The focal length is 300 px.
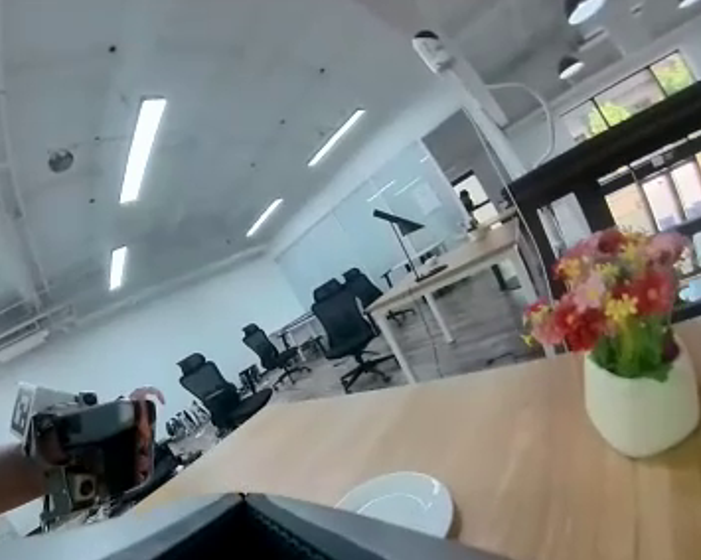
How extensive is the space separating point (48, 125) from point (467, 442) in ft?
11.38

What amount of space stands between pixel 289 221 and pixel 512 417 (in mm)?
6209

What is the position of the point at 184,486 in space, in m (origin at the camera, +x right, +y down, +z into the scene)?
(-0.414, 0.542, 0.577)

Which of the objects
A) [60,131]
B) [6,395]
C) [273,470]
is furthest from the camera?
[6,395]

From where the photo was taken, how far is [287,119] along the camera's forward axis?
179.92 inches

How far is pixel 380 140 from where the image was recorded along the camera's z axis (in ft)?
17.20

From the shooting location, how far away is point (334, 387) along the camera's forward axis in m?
3.22

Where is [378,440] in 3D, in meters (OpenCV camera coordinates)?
(0.060, 0.266, 0.471)

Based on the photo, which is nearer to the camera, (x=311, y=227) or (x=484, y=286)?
(x=484, y=286)

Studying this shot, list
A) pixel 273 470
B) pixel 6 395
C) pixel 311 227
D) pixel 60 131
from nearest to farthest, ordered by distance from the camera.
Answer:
1. pixel 273 470
2. pixel 60 131
3. pixel 6 395
4. pixel 311 227

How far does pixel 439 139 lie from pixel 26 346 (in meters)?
7.46

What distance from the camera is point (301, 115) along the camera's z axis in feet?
15.42

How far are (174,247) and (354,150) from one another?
379.1 centimetres

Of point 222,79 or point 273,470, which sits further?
point 222,79

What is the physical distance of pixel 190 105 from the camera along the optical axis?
2998 mm

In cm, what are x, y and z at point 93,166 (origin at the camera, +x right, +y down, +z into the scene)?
(-267.6, -147.0, 254.4)

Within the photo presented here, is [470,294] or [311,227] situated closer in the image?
[470,294]

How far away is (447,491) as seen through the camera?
28.3 centimetres

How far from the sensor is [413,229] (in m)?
1.94

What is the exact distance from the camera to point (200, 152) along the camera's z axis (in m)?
3.84

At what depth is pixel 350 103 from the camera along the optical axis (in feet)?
17.03

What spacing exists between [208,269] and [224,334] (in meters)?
1.38

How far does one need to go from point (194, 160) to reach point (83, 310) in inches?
124.55
